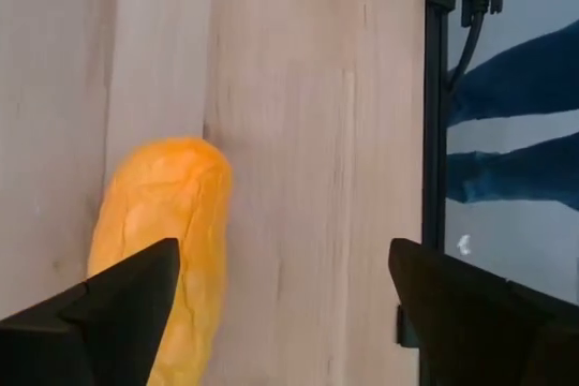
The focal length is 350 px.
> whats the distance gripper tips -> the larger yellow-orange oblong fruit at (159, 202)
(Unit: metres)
0.054 metres
